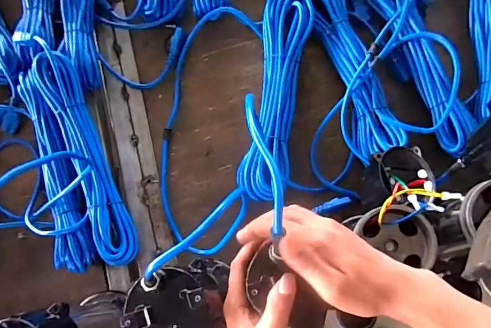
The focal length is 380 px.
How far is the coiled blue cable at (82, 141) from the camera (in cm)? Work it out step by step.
Edge pixels: (34, 37), (124, 265)
Real span: about 39.0 cm
Apparent span = sqrt((124 - 34)^2 + (265 - 37)^2) = 245 px
Depth = focal length * real span / apparent span = 380 * 39.0 / 245 = 60.5 cm
